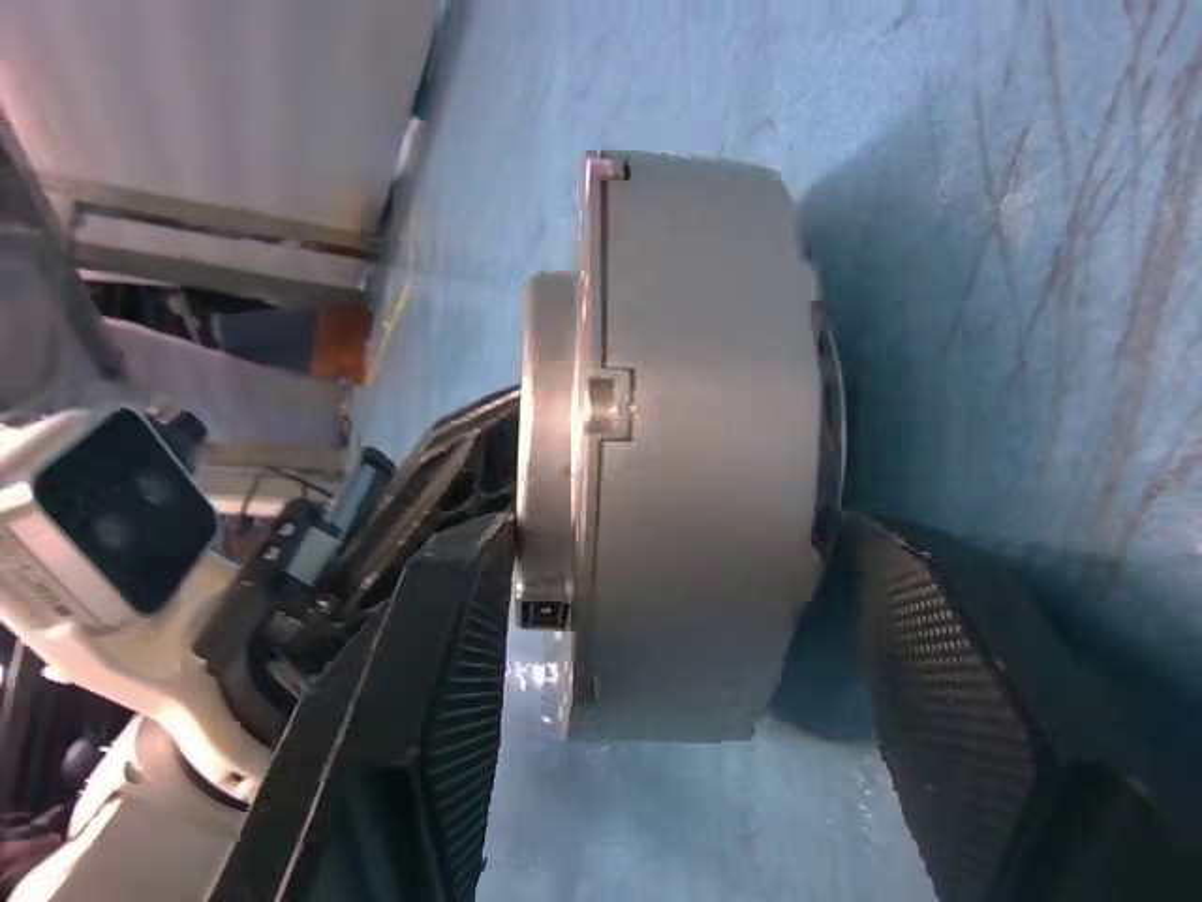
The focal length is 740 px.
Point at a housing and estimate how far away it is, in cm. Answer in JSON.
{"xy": [686, 440], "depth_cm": 8.7}
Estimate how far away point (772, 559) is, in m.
0.089
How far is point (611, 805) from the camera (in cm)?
17.5
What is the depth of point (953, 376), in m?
0.095
